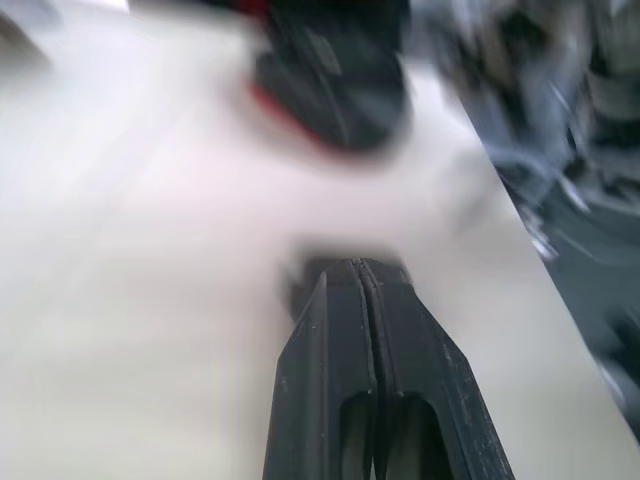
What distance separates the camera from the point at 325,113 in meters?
0.389

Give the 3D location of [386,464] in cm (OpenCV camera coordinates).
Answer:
(1.0, 3.4, 6.0)

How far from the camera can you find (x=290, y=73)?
0.405m

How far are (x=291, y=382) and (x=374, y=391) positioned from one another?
0.51 inches

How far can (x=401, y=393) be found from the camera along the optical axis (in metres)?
0.057

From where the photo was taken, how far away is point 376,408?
0.192 feet

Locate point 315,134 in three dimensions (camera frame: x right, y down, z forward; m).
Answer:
(-0.004, -0.112, 0.411)

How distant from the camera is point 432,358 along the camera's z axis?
0.206 feet

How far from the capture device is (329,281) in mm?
78

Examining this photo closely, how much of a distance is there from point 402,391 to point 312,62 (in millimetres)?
386

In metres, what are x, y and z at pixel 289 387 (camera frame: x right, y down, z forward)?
(-0.005, 0.022, 0.061)

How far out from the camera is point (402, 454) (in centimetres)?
5.9

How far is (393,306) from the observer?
7.1 centimetres

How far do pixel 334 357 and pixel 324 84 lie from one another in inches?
14.27

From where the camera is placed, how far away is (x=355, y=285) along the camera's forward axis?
0.251 ft
